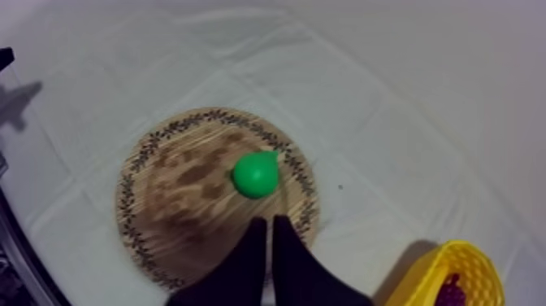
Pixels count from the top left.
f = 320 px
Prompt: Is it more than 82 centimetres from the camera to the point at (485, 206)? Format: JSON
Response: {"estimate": false}

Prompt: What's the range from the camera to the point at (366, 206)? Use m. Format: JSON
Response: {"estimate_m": 0.499}

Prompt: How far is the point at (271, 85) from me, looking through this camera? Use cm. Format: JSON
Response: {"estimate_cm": 55.9}

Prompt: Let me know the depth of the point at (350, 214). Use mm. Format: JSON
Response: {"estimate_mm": 489}

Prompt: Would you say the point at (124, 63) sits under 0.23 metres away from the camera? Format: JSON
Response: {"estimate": false}

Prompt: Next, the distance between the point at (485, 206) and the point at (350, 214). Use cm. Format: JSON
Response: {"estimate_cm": 31.5}

